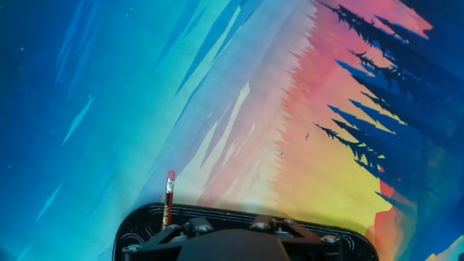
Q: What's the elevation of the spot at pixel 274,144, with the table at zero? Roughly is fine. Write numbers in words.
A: zero inches
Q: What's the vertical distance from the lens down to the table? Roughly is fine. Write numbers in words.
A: fourteen inches
